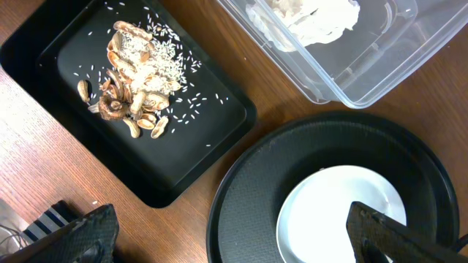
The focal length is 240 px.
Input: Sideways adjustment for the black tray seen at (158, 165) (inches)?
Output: The off-center distance of the black tray seen at (158, 165) from the gripper centerline is 4.2 in left.
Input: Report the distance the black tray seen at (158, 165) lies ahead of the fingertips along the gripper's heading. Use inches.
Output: In the gripper's forward direction, the gap from the tips to the black tray seen at (158, 165) measures 8.2 in.
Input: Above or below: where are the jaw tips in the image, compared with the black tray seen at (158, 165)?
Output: In the image, the jaw tips are below the black tray seen at (158, 165).
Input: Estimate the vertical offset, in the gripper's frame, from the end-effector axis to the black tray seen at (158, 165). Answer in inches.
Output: The gripper's vertical error to the black tray seen at (158, 165), expressed in its own frame, is 4.7 in down.
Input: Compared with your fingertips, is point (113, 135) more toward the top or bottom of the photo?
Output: Point (113, 135) is closer to the top edge than the fingertips.
